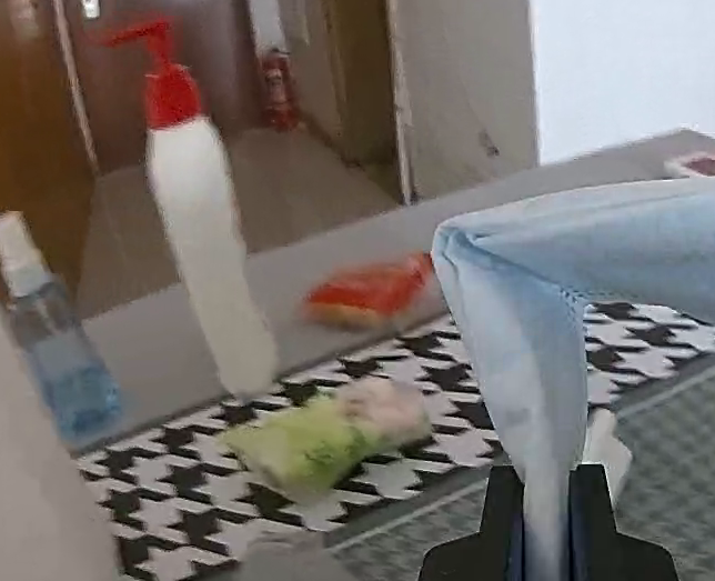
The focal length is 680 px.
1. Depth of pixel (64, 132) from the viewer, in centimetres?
291 centimetres
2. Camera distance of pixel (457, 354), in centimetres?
36 centimetres
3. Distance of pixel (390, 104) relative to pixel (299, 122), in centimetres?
94 centimetres
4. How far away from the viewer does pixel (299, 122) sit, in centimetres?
364 centimetres
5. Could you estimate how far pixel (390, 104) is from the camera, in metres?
2.82 metres
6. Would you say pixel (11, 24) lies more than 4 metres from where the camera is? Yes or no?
No
